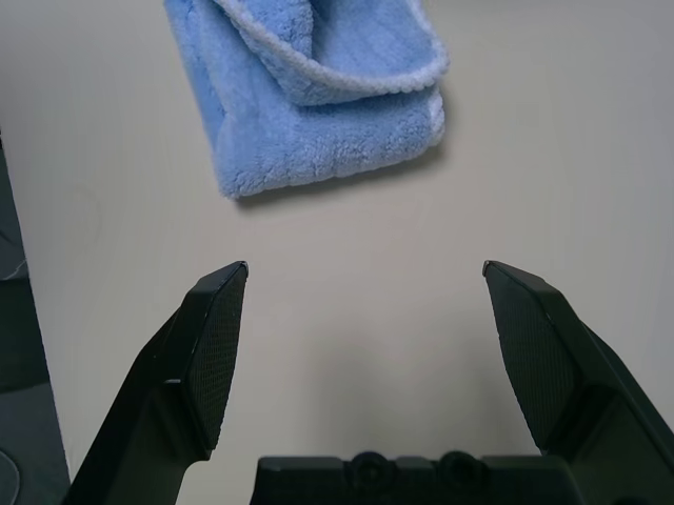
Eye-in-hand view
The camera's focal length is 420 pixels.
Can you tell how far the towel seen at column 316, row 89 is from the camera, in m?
0.20 m

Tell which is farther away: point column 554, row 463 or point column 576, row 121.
Point column 576, row 121

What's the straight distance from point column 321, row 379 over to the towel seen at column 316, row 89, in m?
0.15 m

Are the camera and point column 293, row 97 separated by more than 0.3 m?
No

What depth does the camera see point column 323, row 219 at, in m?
0.23 m

